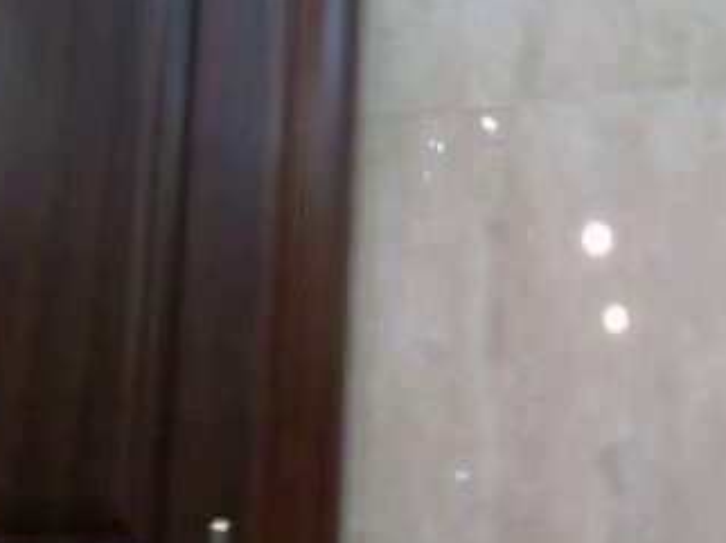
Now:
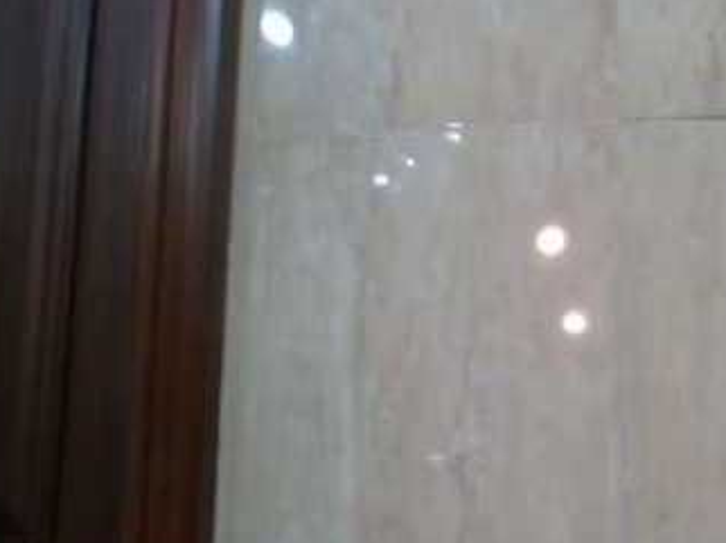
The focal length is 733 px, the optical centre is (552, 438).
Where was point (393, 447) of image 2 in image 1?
[536, 440]
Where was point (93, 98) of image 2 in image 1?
[193, 81]
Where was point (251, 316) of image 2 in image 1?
[379, 302]
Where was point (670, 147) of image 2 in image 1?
out of view
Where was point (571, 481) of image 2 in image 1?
out of view
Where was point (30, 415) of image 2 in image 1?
[133, 411]
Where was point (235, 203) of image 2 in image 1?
[360, 182]
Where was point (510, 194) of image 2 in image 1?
[658, 166]
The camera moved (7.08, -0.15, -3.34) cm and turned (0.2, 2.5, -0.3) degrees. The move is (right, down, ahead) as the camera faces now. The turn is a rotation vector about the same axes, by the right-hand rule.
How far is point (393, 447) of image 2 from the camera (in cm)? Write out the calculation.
Same point in image 1: (536, 440)
Lens distortion: small
Corrected for the turn = (536, 440) rotated by (-0.2, -2.5, 0.3) degrees = (504, 442)
Disparity in x = 504 - 393 = 111 px
Pixels from centre = 504 - 552 = -48 px
Depth = (focal length · move right - pixels from centre · move ahead) / disparity = (733 · 7.08 - (-48) · (-3.34)) / 111 = (5189.64 - 160.32) / 111 = 5029.32 / 111 = 45.3 cm
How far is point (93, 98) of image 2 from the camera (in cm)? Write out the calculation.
Same point in image 1: (193, 81)
Lens distortion: small, but non-square pixels can throw off triangulation
Depth ≈ 61.3 cm
